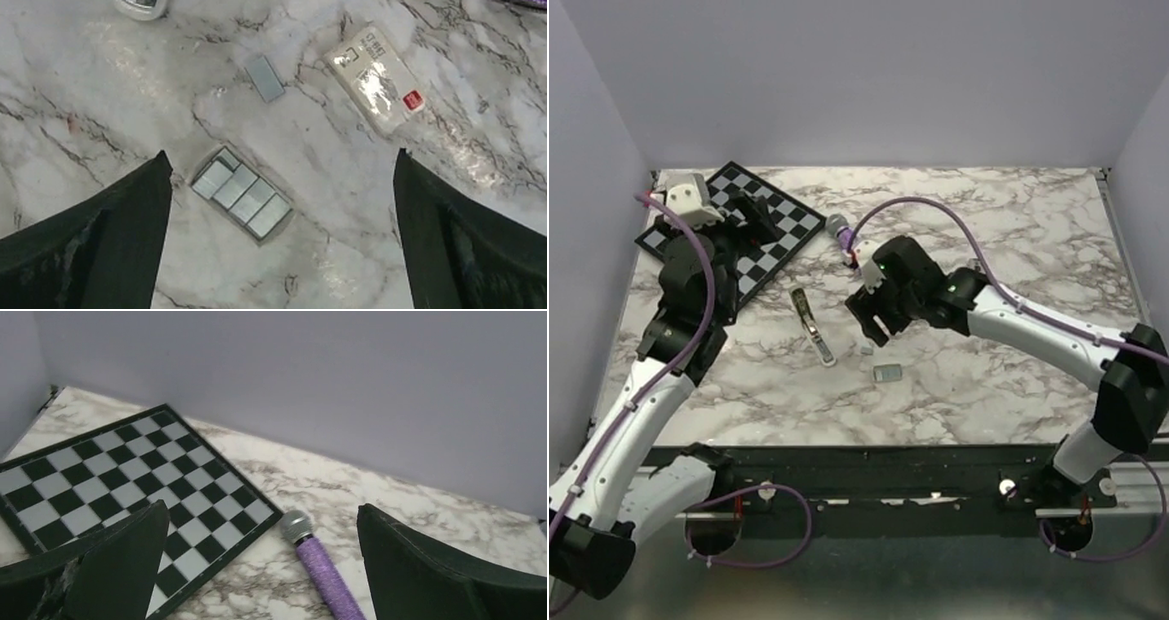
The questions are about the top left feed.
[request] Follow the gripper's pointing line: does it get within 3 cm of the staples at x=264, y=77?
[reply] No.
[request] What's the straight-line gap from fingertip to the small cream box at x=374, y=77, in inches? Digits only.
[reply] 4.9
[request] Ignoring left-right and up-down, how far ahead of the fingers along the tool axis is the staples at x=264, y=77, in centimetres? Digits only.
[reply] 10.4
